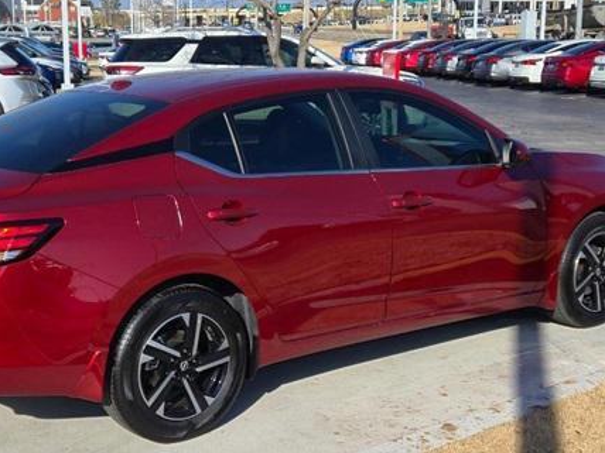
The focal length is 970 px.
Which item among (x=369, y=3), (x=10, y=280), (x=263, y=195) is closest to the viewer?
(x=10, y=280)

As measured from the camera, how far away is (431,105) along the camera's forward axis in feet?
17.6

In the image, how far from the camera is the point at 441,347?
5.75 metres

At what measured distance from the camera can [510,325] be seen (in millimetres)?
6215

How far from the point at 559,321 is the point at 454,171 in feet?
4.73

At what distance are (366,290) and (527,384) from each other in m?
1.02

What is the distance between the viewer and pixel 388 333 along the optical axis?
5071 mm

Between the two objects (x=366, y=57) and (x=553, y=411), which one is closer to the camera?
(x=553, y=411)

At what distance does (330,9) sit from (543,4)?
3793cm

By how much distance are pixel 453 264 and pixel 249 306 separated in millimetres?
1311

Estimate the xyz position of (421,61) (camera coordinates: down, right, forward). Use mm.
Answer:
(-7317, 5270, 43168)

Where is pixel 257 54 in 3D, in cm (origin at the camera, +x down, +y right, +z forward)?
(-303, -78, 1697)

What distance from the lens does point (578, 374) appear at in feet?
17.2

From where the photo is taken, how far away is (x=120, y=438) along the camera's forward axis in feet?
14.2

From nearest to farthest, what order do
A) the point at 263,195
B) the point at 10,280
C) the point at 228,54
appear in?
the point at 10,280 → the point at 263,195 → the point at 228,54

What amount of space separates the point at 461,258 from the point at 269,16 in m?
11.3

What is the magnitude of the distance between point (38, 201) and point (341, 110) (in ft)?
5.66

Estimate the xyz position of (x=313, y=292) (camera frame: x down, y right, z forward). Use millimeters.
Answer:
(319, 50, 4646)

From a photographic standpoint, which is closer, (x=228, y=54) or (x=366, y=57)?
(x=228, y=54)

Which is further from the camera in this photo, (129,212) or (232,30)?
(232,30)

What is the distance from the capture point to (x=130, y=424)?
415cm

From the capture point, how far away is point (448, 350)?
5.69 metres

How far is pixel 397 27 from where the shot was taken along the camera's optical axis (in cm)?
6289
